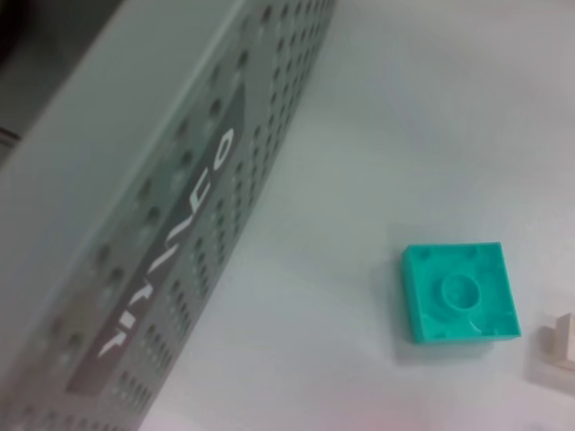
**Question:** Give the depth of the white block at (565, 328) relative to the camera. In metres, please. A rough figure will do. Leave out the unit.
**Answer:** 0.20

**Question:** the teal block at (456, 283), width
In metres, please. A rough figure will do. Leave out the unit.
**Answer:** 0.03

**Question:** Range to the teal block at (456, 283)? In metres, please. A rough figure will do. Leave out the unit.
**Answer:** 0.20

